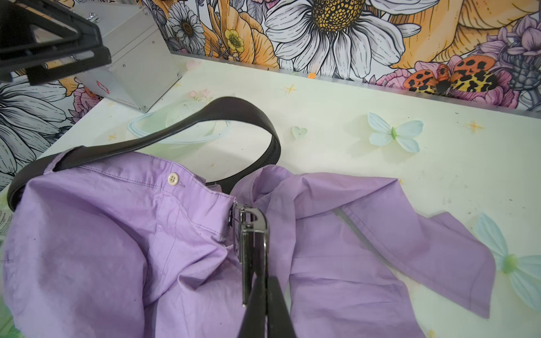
What's the z-distance of pixel (182, 213) from the camera? (Unit: cm) Leave out the unit.
20.0
Any idea how far pixel (450, 81) is from pixel (70, 242)? (Unit: cm) Leave out the unit.
67.6
From this vantage point, how far off is pixel (130, 56)? (Unit: cm) Leave out the unit.
42.8
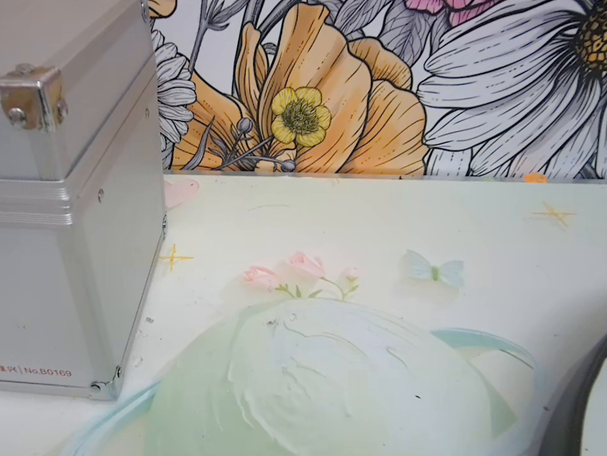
What's the z-distance of pixel (302, 431) from the camera? (Unit: cm) Leave out the unit.
22.1
Any idea how far pixel (142, 120) is from pixel (545, 264)? (Unit: cm) Leave out the unit.
31.2
From this vantage point, how far off is pixel (37, 79)? (Unit: cm) Leave out the unit.
12.6
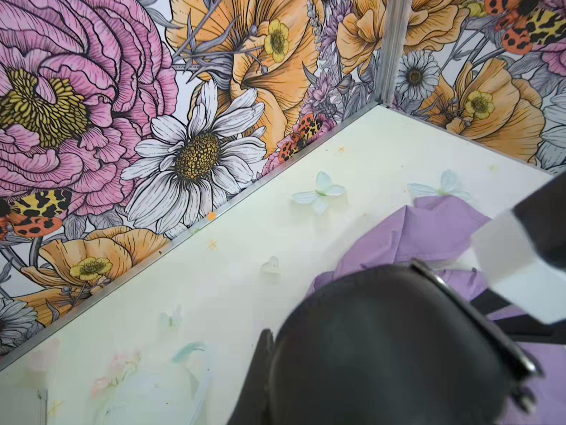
What's the z-distance of pixel (438, 241) from the camera? (Unit: cm) Leave out the unit.
41.6
Any idea how far pixel (327, 266) is from pixel (399, 165)? (Unit: cm) Leave out the unit.
29.1
From this vantage point, how far off is pixel (30, 298)? (Unit: cm) Leave out the unit.
41.5
